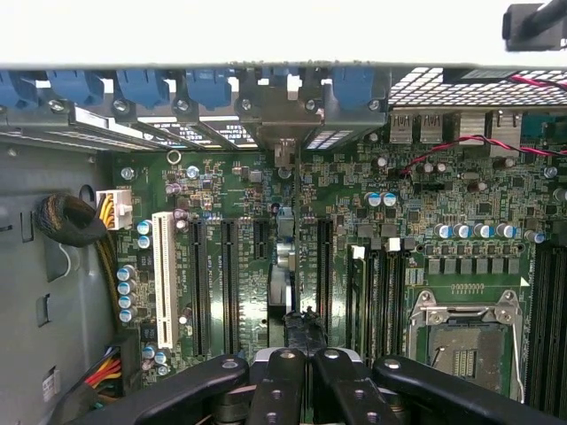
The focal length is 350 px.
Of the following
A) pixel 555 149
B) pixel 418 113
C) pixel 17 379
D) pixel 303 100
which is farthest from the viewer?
pixel 555 149

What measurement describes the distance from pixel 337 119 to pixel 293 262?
0.227 ft

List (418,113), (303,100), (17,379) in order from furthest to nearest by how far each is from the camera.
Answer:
1. (418,113)
2. (17,379)
3. (303,100)

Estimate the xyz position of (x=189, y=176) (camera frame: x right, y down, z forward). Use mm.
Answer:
(-59, -25, 221)

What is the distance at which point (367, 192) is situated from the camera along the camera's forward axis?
0.731 feet

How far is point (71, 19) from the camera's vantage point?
0.070 metres

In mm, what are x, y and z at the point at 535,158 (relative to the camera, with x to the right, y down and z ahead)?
(162, -38, 221)

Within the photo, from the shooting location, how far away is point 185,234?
0.224 meters

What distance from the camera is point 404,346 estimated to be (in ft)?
0.761

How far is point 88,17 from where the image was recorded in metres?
0.070

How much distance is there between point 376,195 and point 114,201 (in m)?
0.155

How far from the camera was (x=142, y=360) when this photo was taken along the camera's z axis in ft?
0.744

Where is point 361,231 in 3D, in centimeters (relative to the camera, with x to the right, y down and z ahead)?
(5.0, 1.0, 22.3)

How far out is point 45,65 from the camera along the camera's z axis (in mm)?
72

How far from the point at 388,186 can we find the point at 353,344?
4.20 inches

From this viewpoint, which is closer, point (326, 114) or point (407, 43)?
point (407, 43)

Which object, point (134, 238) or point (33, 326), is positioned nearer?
point (33, 326)

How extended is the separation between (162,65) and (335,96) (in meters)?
0.052

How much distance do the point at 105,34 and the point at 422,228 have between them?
205 mm

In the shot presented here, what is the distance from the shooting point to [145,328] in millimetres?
228

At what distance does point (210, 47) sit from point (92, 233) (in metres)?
0.142

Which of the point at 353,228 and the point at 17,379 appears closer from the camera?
the point at 17,379

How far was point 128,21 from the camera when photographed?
0.070 metres
